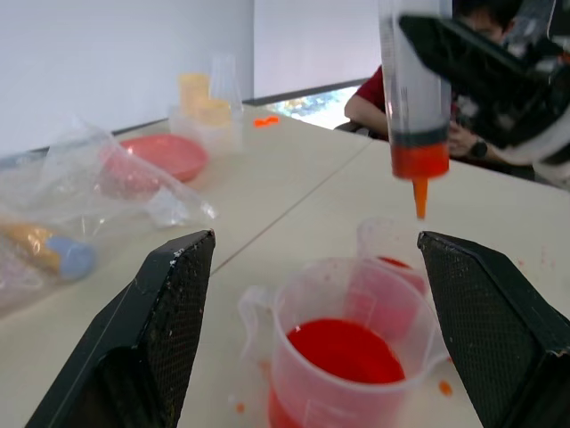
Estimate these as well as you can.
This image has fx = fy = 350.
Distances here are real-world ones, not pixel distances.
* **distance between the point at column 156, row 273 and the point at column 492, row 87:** 19 cm.
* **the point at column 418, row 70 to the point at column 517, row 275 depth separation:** 12 cm.
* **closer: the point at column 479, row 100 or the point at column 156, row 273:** The point at column 156, row 273.
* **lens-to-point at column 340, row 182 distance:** 56 cm.
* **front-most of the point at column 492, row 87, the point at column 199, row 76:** The point at column 492, row 87.
